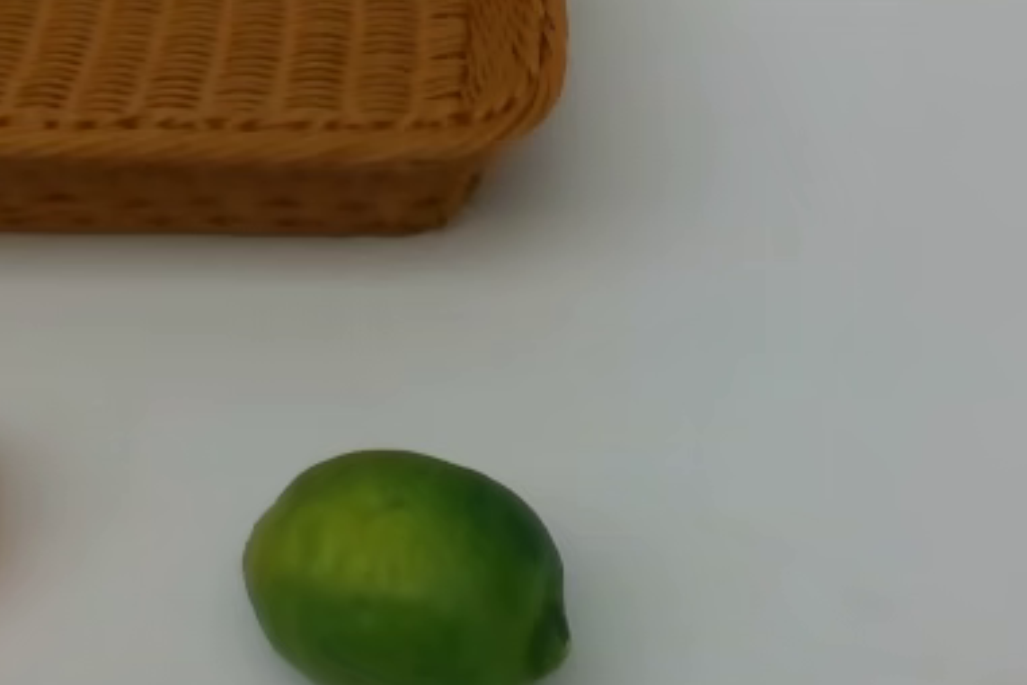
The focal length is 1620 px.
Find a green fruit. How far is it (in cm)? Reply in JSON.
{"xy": [400, 573], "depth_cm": 38.6}
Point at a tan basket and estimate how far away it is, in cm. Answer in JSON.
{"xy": [12, 17], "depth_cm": 63.3}
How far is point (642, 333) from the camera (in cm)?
51.7
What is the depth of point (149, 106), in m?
0.593
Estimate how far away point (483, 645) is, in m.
0.388
